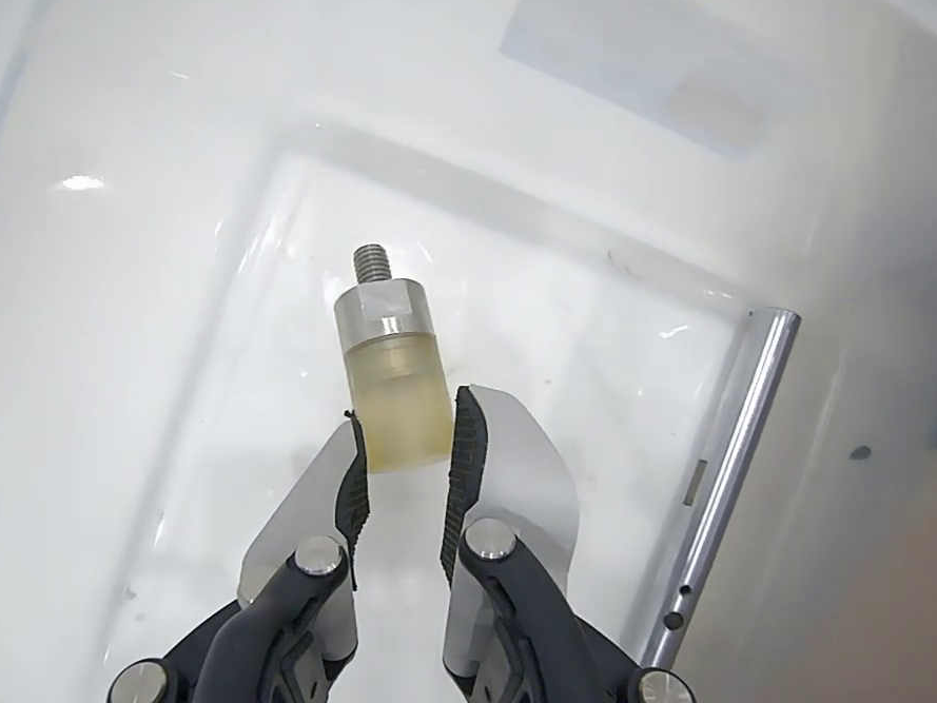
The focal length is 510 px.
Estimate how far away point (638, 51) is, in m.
0.16
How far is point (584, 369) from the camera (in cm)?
16.1
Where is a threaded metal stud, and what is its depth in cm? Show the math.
Pixel: (393, 371)
Edge pixels: (362, 246), (417, 466)
Apparent span = √((417 - 362)² + (466 - 246)²) = 227 px
Physical span ≈ 5.7 cm
Depth = focal length × physical span / apparent span = 510 × 5.7 / 227 = 12.8 cm
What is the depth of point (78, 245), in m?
0.15
